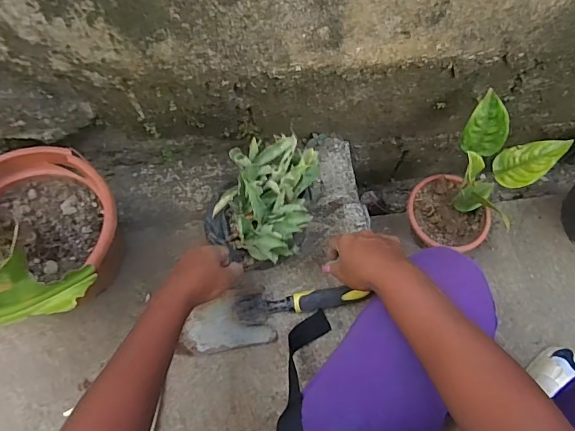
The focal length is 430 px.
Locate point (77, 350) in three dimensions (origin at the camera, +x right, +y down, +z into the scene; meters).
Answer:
(-0.273, 0.177, 0.600)

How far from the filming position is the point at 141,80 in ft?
1.78

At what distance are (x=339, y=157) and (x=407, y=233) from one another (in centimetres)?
23.1

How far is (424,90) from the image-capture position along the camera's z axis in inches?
24.15

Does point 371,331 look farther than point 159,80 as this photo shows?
No

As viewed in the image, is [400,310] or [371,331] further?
[371,331]

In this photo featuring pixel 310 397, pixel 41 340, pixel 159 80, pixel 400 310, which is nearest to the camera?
pixel 400 310

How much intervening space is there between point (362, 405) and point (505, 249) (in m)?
0.54

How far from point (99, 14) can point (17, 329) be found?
422 millimetres

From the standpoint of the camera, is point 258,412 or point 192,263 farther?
point 258,412

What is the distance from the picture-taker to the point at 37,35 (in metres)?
0.47

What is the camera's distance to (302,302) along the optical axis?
593 mm

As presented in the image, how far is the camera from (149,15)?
45.1cm

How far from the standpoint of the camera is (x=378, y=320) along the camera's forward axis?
0.48 m

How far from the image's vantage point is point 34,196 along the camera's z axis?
1.917ft

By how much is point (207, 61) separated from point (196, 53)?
1.7 cm

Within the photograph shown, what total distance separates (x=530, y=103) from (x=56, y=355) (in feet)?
2.60

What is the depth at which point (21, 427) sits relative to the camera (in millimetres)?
574

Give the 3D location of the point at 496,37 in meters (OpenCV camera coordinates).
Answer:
(0.260, -0.222, 0.510)

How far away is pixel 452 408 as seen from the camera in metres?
0.36

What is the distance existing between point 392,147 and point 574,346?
19.57 inches

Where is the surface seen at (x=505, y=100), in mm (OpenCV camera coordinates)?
(349, -184, 653)

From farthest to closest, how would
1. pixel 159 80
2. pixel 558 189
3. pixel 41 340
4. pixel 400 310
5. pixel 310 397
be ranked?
pixel 558 189, pixel 41 340, pixel 159 80, pixel 310 397, pixel 400 310
